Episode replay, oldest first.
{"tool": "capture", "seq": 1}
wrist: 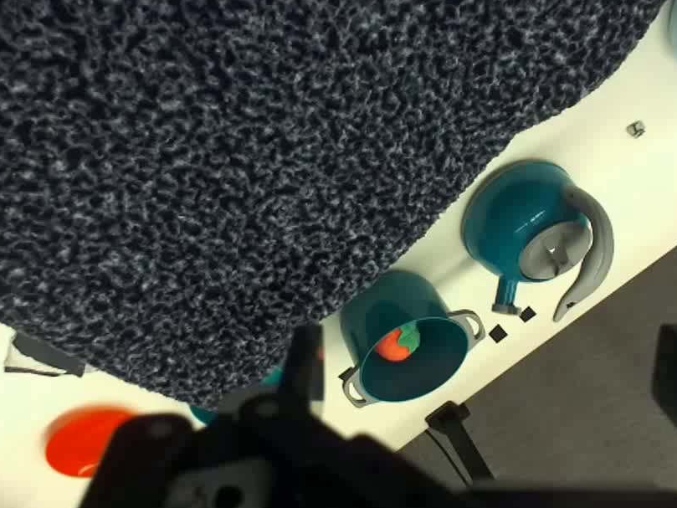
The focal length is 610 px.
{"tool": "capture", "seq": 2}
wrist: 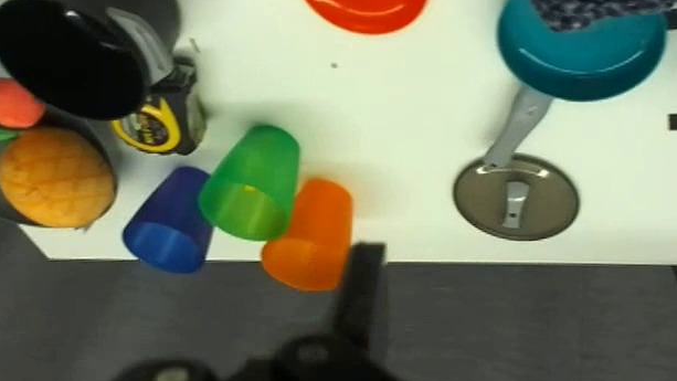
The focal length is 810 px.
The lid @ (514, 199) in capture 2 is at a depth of 71.1 cm.
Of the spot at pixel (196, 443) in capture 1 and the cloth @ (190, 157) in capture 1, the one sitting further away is the cloth @ (190, 157) in capture 1.
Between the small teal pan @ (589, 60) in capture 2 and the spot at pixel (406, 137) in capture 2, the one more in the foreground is the small teal pan @ (589, 60) in capture 2.
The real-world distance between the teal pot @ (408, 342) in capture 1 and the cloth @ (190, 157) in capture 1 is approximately 31.1 cm.
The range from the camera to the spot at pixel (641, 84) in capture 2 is 58.0 cm.
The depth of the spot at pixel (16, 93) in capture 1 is 36.1 cm.
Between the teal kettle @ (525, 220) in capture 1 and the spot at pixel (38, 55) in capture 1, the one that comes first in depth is the spot at pixel (38, 55) in capture 1.
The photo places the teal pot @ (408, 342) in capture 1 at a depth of 62.3 cm.
